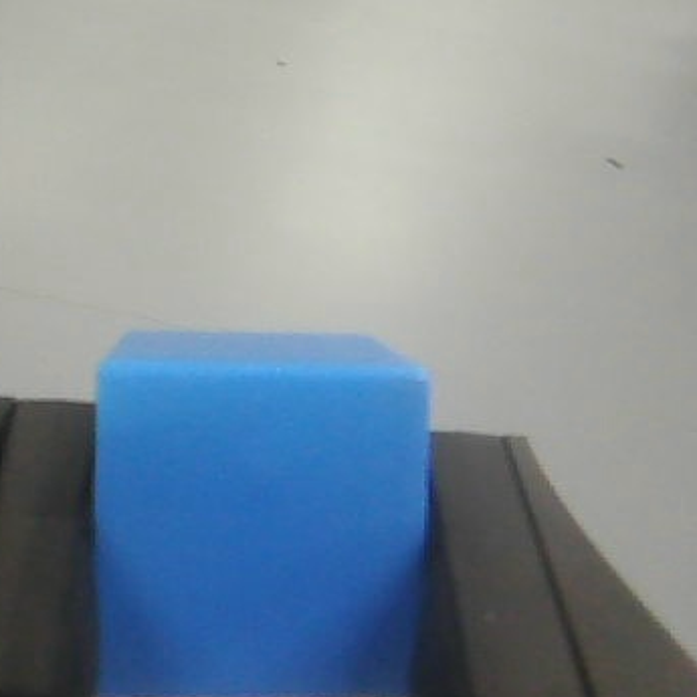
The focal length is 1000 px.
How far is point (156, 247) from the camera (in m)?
1.594
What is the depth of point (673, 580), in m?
1.263
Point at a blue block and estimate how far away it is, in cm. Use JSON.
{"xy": [263, 475], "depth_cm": 11.4}
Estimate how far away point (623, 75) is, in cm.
233.7
